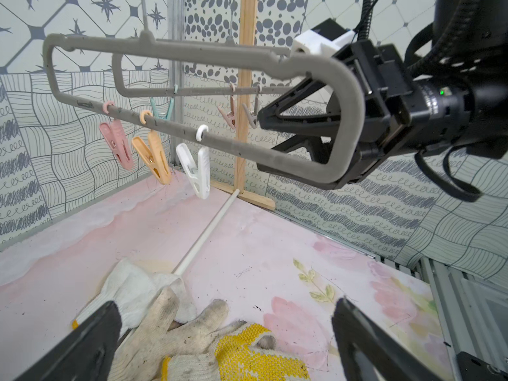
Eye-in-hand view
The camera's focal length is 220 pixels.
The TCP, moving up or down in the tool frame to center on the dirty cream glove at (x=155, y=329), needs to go 7.5 inches down.
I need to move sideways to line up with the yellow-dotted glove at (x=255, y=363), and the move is 1.4 inches to the right.
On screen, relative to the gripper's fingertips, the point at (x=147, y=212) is higher.
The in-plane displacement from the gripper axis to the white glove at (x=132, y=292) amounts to 5.4 inches to the left and 7.1 inches down.
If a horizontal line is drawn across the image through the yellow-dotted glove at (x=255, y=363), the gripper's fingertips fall above it.
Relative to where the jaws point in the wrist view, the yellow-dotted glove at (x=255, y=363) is 8.5 inches down.
